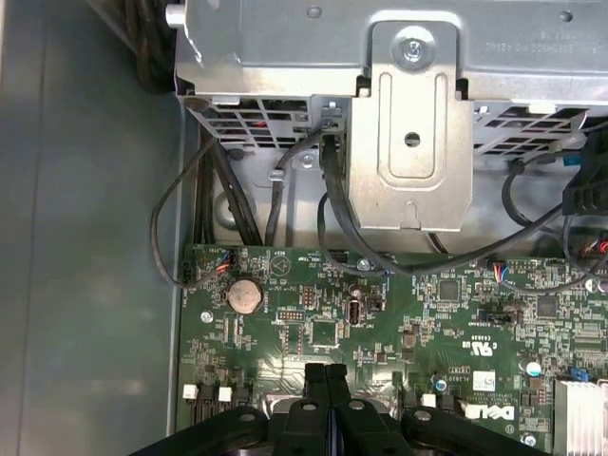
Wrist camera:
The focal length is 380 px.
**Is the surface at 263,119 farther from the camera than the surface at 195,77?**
yes

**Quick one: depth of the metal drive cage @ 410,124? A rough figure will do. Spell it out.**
fifteen centimetres

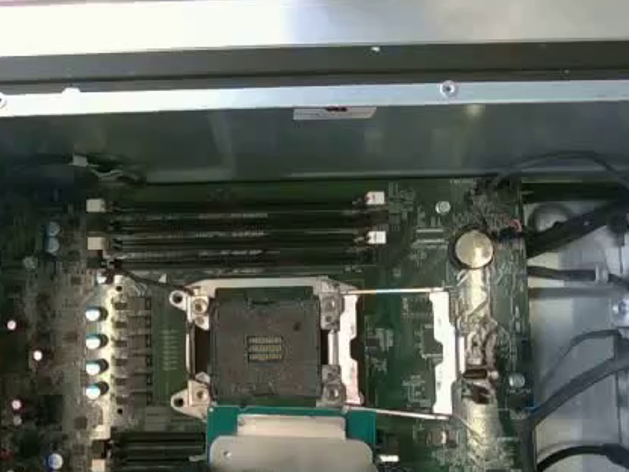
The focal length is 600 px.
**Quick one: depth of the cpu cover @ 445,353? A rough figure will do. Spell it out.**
thirty-three centimetres

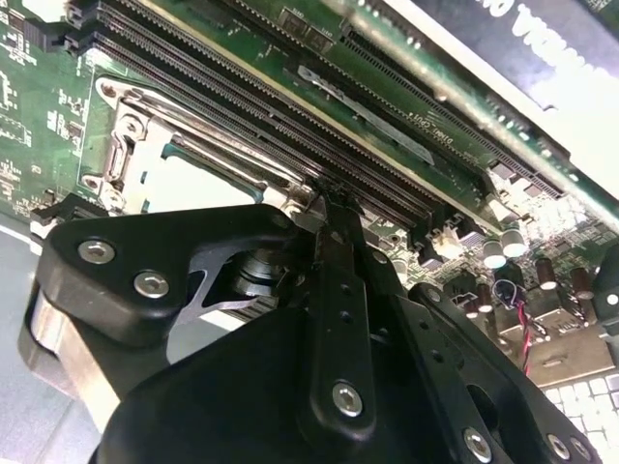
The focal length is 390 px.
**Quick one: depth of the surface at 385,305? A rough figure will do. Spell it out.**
ten centimetres

